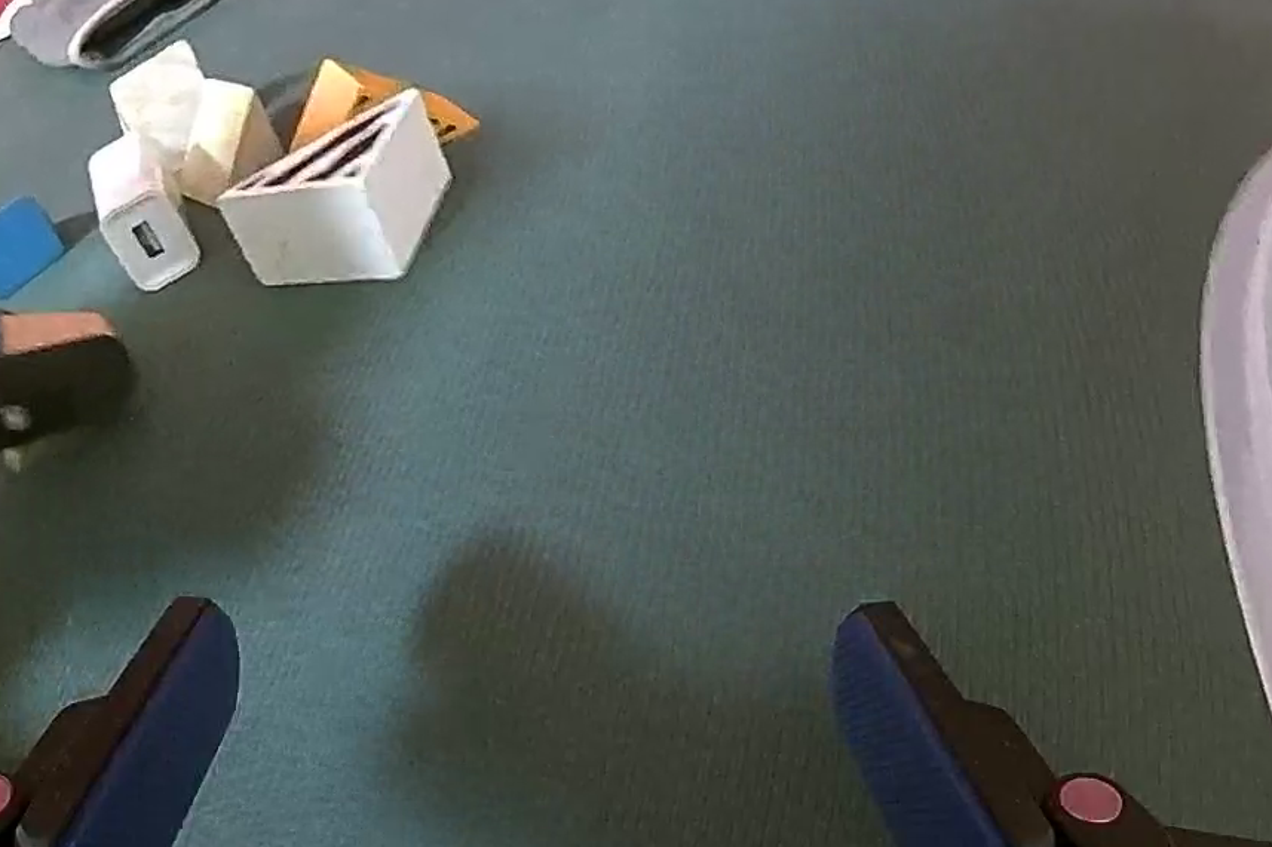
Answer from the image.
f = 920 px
**Could you tell me the width of the white charger-like block near [342, 211]? Report lengths in cm. Return JSON.**
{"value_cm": 3.9}

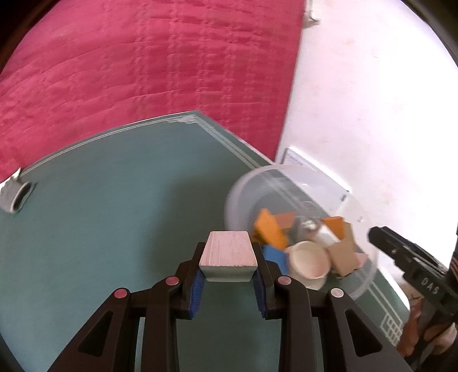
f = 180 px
**Could you tell me the width of the pale wooden block near [228, 259]? Report lengths in cm. Return JSON.**
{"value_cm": 3.2}

